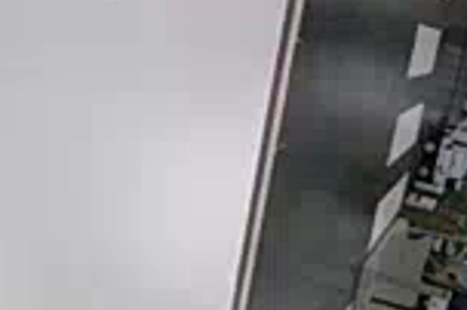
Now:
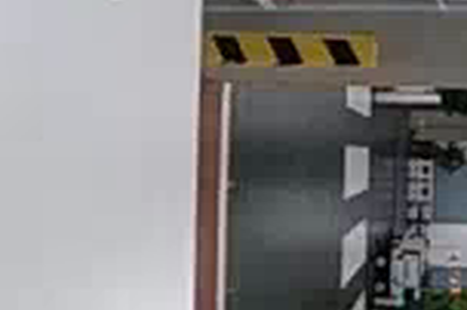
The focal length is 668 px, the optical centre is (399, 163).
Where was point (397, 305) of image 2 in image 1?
[437, 192]
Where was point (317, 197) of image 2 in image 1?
[381, 71]
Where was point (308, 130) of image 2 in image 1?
[386, 0]
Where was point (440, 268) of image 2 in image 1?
out of view
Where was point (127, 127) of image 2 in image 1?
out of view
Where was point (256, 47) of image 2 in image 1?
out of view
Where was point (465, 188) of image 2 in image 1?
out of view
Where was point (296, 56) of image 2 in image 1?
out of view
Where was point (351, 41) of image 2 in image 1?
out of view
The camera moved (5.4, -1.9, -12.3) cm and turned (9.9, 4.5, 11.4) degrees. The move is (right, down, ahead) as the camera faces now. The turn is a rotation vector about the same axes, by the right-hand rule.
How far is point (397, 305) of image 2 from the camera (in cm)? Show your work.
Match in image 1: (437, 192)
Lens distortion: small
With the camera's turn undone = (437, 192) rotated by (-9.9, -4.5, -11.4) degrees = (402, 306)
Parallax in x = 402 - 397 = 5 px, too small to triangulate
Depth by eye ≈ 892.1 cm
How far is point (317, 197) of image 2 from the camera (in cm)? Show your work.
Match in image 1: (381, 71)
Lens distortion: small
With the camera's turn undone = (381, 71) rotated by (-9.9, -4.5, -11.4) degrees = (322, 197)
Parallax in x = 322 - 317 = 5 px, too small to triangulate
Depth by eye ≈ 547.0 cm
